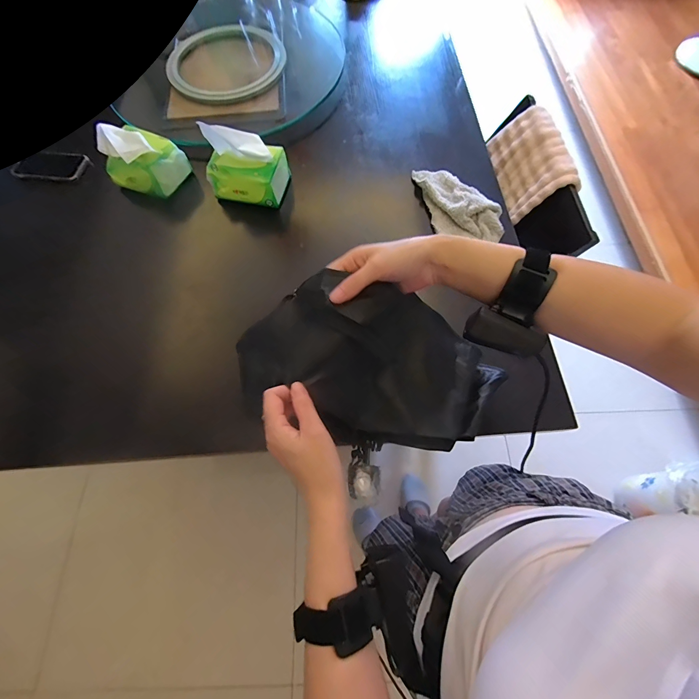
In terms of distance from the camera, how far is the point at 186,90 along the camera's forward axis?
0.80 meters

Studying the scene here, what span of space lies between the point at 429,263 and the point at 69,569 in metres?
1.66

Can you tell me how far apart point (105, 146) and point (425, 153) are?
0.66 metres

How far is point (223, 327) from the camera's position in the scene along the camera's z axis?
1033mm

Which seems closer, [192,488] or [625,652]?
[625,652]

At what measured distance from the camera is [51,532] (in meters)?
1.29

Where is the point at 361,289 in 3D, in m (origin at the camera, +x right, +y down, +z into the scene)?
(0.011, -0.060, 0.321)

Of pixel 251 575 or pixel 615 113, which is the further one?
pixel 615 113

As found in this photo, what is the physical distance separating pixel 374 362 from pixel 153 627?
158.2 cm

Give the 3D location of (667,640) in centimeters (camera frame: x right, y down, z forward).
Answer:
(15.3, 14.0, 15.7)

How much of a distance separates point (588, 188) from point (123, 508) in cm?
276.4

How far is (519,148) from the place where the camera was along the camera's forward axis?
766 mm

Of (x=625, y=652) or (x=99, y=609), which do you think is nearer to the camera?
(x=625, y=652)

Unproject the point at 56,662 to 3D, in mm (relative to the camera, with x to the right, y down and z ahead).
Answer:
(-908, 970, 1006)

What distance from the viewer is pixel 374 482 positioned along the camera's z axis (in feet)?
1.36

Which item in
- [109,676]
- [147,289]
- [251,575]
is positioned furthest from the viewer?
[251,575]

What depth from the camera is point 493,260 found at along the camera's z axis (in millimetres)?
303

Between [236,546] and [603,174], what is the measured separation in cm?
286.7

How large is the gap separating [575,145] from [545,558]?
2.65m

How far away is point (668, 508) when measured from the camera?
102.4 cm

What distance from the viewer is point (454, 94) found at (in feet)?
2.64

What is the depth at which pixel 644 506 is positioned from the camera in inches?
42.39

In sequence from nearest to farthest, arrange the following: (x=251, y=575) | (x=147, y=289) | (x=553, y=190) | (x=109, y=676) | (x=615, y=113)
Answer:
(x=553, y=190) < (x=147, y=289) < (x=109, y=676) < (x=251, y=575) < (x=615, y=113)
